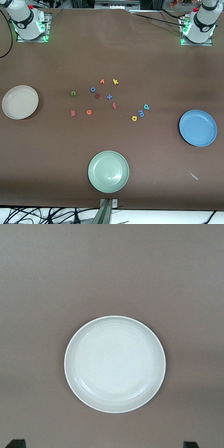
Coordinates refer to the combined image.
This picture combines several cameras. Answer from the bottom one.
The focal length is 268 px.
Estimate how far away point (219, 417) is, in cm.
57.2
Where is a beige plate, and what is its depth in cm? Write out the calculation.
Location: (115, 363)
Endpoints: (64, 364), (166, 364)
Apparent span = 166 − 64 = 102 px
Physical span ≈ 19.9 cm
Distance = focal length × physical span ÷ apparent span = 268 × 19.9 ÷ 102 = 52.3 cm
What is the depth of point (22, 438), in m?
0.587
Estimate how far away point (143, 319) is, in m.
0.524
